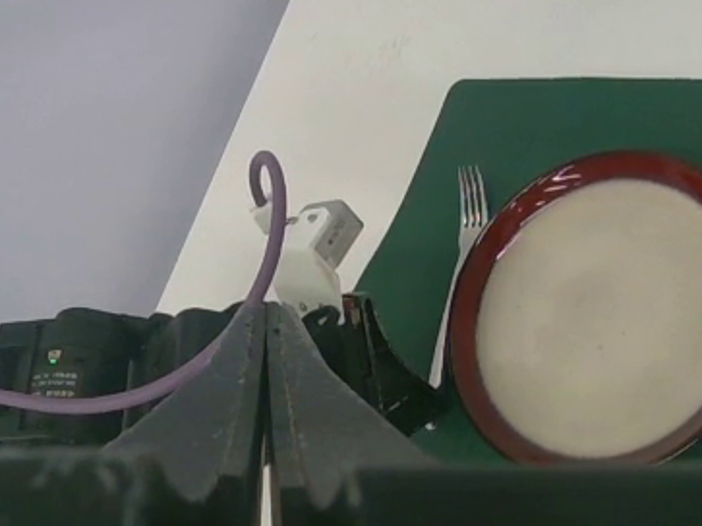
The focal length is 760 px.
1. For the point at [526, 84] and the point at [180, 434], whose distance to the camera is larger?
The point at [526, 84], by depth.
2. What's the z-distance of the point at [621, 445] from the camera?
About 0.427 metres from the camera.
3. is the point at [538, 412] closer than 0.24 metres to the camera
No.
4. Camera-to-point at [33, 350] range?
The camera is 0.383 metres from the point at [33, 350].
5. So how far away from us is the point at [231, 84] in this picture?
I'd say 1.019 metres.
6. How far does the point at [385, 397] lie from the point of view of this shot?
Somewhere near 0.487 metres.
